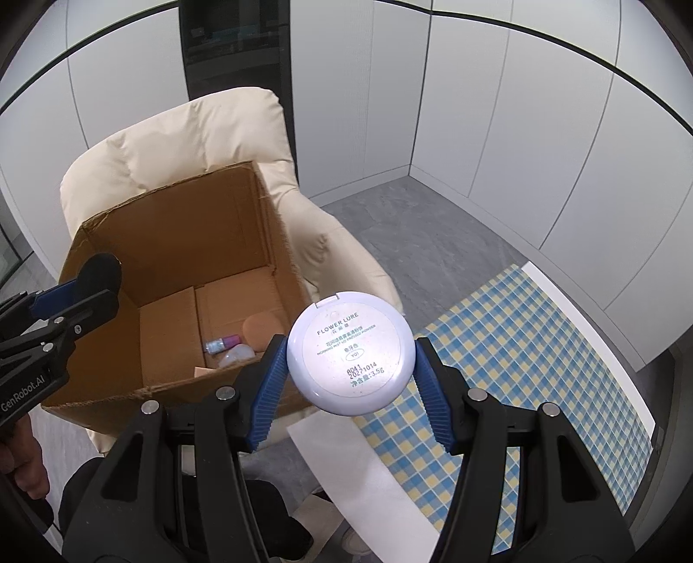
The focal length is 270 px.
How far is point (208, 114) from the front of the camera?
1.325 ft

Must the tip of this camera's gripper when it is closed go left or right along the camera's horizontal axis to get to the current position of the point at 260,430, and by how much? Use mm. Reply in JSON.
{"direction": "left", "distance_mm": 29}

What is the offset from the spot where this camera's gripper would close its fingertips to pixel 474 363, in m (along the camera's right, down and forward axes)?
(0.180, 0.091, 0.202)

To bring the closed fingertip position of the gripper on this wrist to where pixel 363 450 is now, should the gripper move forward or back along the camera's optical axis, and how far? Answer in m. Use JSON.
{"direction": "forward", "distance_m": 0.131}

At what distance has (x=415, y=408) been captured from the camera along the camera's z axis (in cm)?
29.4

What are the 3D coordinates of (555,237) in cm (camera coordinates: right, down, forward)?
(95.3, -16.5, 93.4)

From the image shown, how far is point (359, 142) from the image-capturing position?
117.3 cm

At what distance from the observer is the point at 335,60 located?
2.600 ft

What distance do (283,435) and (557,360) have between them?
0.451 metres

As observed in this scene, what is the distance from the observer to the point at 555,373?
1.010 ft

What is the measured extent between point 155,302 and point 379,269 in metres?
0.412

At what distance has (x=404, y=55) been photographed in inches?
36.41

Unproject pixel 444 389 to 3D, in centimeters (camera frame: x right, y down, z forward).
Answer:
(3.3, 3.9, 7.9)

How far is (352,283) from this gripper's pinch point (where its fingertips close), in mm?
228

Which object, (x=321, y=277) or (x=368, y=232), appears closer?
(x=321, y=277)

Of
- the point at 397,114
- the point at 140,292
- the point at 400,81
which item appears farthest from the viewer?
the point at 397,114

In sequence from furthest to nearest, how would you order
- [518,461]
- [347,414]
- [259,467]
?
[259,467]
[518,461]
[347,414]

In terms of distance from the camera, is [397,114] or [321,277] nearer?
[321,277]

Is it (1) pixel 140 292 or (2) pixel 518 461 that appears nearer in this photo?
(2) pixel 518 461

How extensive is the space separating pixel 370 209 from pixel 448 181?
0.485 meters

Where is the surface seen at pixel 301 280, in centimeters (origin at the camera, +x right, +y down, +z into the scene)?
(-3.6, 0.6, 20.5)

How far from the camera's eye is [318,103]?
2.967ft

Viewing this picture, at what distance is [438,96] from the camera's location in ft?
3.563

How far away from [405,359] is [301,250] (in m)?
0.355

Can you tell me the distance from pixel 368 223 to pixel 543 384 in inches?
40.98

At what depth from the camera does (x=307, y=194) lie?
47.64 inches

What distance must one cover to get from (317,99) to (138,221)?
2.876ft
